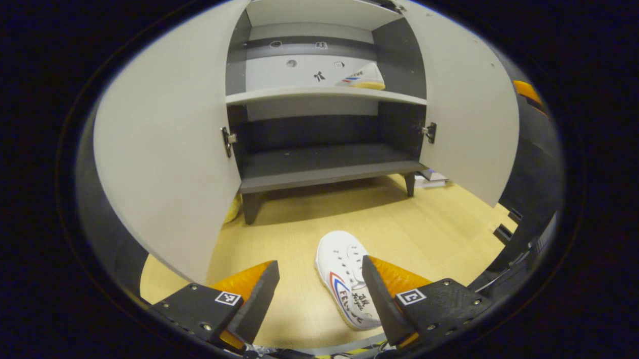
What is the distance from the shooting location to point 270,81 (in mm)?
214

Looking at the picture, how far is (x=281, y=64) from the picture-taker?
0.655 feet

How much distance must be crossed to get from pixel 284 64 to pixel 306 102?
0.297 ft

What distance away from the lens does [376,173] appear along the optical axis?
0.153 meters

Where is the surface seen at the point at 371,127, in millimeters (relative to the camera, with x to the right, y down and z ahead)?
(97, -111, 280)

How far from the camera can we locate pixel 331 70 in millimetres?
219

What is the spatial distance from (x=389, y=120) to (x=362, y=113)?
0.192ft

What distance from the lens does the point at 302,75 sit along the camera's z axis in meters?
0.218

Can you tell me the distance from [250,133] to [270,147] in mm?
45

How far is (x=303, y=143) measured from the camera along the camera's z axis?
0.897 ft

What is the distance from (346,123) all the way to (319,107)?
59 mm

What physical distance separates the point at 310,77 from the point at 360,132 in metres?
0.145

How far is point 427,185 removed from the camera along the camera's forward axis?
210mm

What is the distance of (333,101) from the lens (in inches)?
9.74

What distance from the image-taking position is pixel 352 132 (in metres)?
0.280

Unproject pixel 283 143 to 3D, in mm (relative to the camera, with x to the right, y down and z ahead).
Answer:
(-61, -70, 267)

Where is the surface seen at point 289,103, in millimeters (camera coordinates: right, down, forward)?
(-49, -140, 235)

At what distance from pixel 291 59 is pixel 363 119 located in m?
0.178
